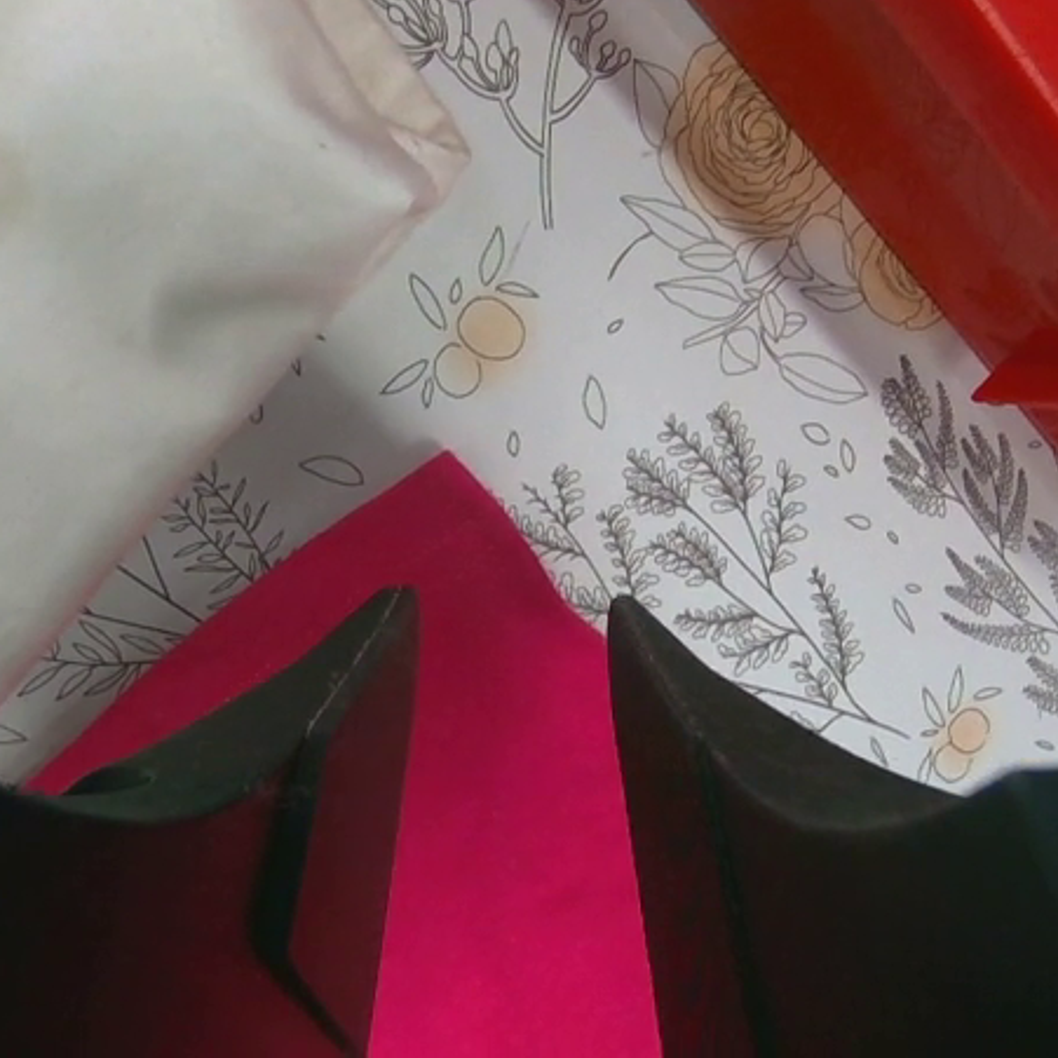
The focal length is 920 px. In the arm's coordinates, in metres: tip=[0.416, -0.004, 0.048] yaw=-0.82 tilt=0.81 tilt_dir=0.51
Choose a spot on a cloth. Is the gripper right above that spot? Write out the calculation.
Cloth: pixel (97, 167)
Going straight down, the gripper lands at: (475, 586)
Offset right in the picture ≈ -0.057 m
Offset up in the picture ≈ 0.062 m
Picture right, in the arm's axes = (cos(yaw), sin(yaw)) = (cos(-0.82), sin(-0.82)) = (0.682, -0.731)
Picture up, in the arm's axes = (-sin(yaw), cos(yaw)) = (0.731, 0.682)
Move = offset right × picture right + offset up × picture up = -0.057 × (0.682, -0.731) + 0.062 × (0.731, 0.682) = (0.006, 0.084) m
Target = tip + move = (0.416, -0.004) + (0.006, 0.084) = (0.422, 0.080) m
Distance to move = √(0.006² + 0.084²) = 0.084 m
Lined up (within 0.02 m)? 0.084 ≥ 0.02, so no
